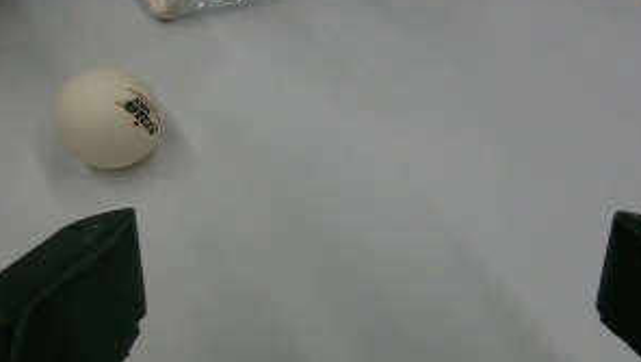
- Given the ball @ column 107, row 120 and the spot at pixel column 338, row 111, return the one farther from the camera.
= spot at pixel column 338, row 111
- I want to know how far the spot at pixel column 520, row 27 is from the camera. I need it in m. Digits only.
= 0.297
- What is the distance between the camera and the spot at pixel column 419, row 100 (m)? Digits only.
= 0.245
- The spot at pixel column 176, row 285 is how far from the ball @ column 107, row 120 (m)? Digits only.
= 0.065
- If I'm looking through this camera, how far away is the spot at pixel column 475, row 324 (m)? Digits only.
= 0.173
- How far away does the spot at pixel column 176, row 285 sit from the point where this was shot (m)? Digits only.
= 0.171
- From where this photo was taken, how far away is the spot at pixel column 455, row 118 (m)? Digits only.
= 0.240
- i need the depth for the spot at pixel column 260, row 68
I need it in m. Digits only.
= 0.246
